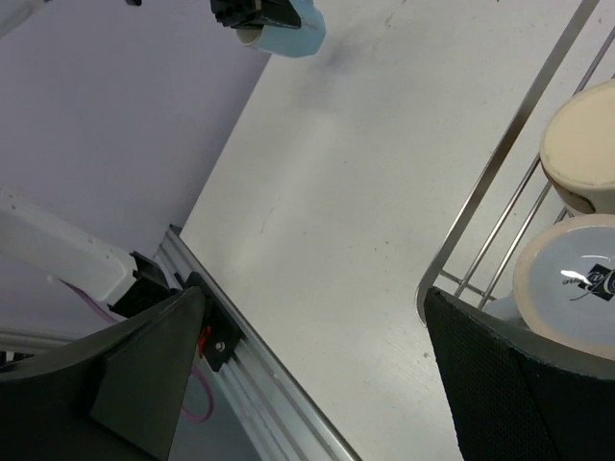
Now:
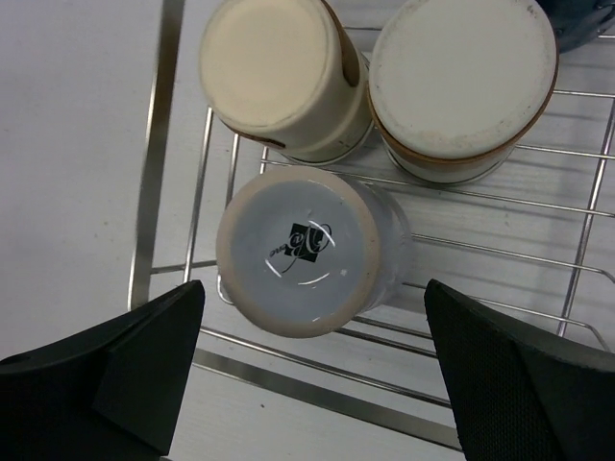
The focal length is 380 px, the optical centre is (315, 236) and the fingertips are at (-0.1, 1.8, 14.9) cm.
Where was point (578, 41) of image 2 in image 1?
out of view
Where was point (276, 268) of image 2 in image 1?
[565, 294]
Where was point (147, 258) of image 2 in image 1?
[442, 263]
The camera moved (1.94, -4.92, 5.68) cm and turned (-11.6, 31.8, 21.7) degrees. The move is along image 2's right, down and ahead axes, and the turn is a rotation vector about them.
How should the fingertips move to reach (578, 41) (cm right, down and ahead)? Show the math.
In image 1: out of view, so can't triangulate
Estimated depth: about 18.4 cm
Right of the camera: about 13.0 cm
Down from the camera: about -9.6 cm
Offset = (right, down, depth) - fingertips = (13.0, -9.6, 18.4) - (-0.1, 1.8, 14.9) = (13.1, -11.4, 3.5) cm
Between the fingers? no
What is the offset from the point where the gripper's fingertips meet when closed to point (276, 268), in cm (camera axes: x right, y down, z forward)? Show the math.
In image 1: (565, 294)
Lens distortion: small
Without the rotation = (565, 294) rotated by (11.6, -31.8, -21.7) degrees = (319, 169)
Disparity in y = 169 - 268 = -99 px
Pixels from centre = 169 - 236 = -67 px
Depth = (focal length * move down - pixels from centre * move ahead) / disparity = (380 * (-4.92) - (-67) * 5.68) / (-99) = (-1869.6 - (-380.56)) / (-99) = -1489.04 / (-99) = 15.0 cm
Right of the camera = (x - centre x) * depth / focal length = (276 - 315) * 15.0 / 380 = -1.5 cm
Down from the camera = (y - centre y) * depth / focal length = (268 - 236) * 15.0 / 380 = 1.3 cm
Offset = (right, down, depth) - fingertips = (-1.5, 1.3, 15.0) - (-0.1, 1.8, 14.9) = (-1.4, -0.5, 0.1) cm
Between the fingers? yes
